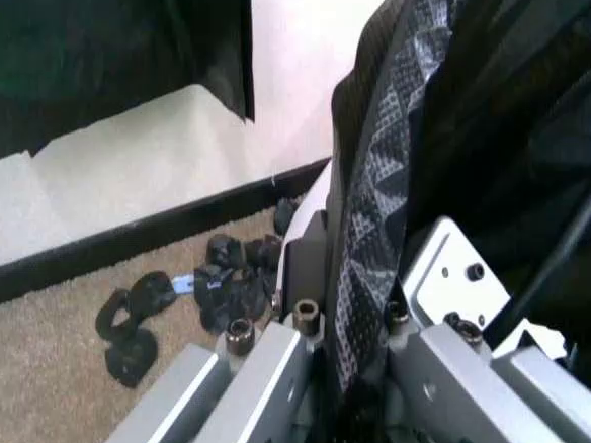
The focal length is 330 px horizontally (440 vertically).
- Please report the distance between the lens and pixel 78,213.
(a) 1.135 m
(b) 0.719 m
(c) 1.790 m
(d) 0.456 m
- d
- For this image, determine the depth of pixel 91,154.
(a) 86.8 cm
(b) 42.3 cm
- b
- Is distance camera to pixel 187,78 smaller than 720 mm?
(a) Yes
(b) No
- a
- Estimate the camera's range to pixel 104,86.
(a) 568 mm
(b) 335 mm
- b
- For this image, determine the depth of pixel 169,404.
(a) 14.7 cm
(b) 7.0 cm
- b
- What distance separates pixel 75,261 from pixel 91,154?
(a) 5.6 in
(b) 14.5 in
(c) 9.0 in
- a
